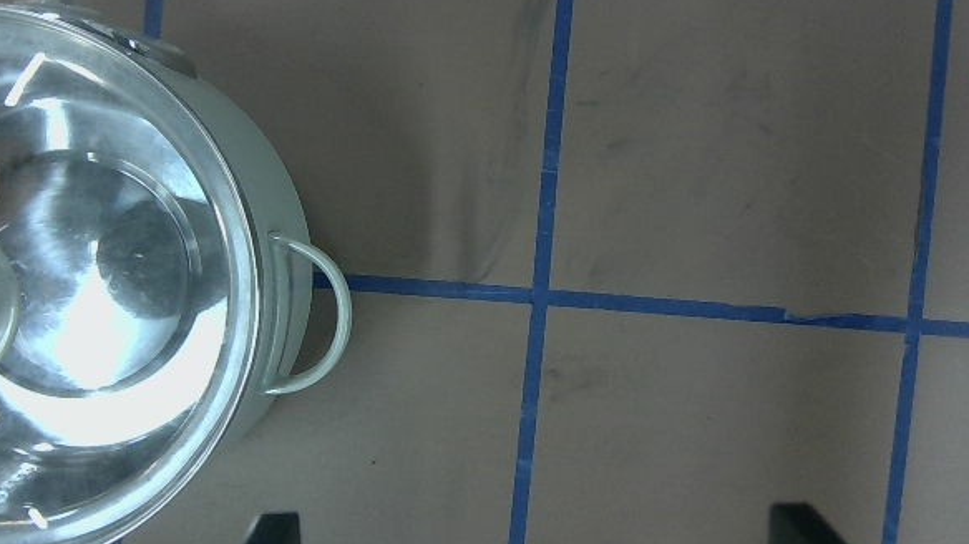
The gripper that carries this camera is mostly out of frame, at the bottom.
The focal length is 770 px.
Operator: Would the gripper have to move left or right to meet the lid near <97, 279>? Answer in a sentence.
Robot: The side of the gripper that the lid near <97, 279> is on is the left.
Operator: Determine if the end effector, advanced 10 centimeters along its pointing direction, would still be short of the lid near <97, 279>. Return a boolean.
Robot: True
